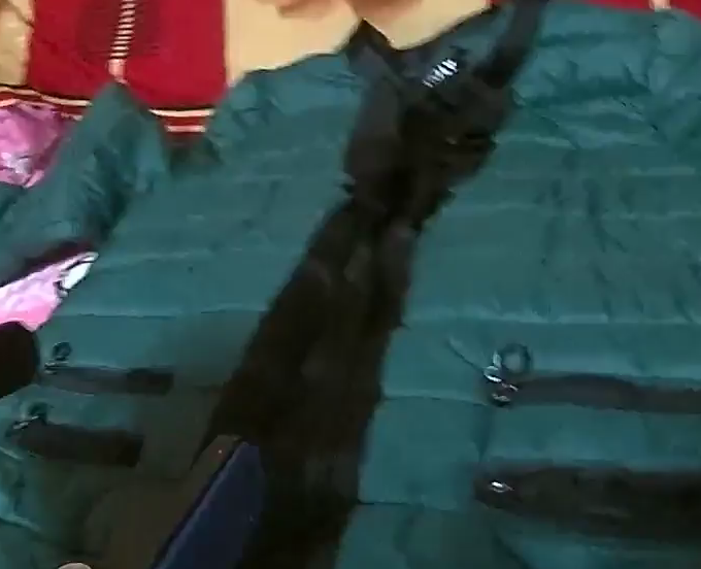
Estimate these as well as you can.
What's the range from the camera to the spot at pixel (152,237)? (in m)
Around 0.426 meters.
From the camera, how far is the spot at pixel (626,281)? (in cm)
Looks like 26.6 centimeters.
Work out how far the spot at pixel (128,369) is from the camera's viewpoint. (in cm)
It's 32.7 centimeters away.
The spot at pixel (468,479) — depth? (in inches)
Somewhere near 8.5 inches.
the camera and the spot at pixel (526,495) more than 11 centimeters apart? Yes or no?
yes
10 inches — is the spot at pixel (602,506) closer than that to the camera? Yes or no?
yes
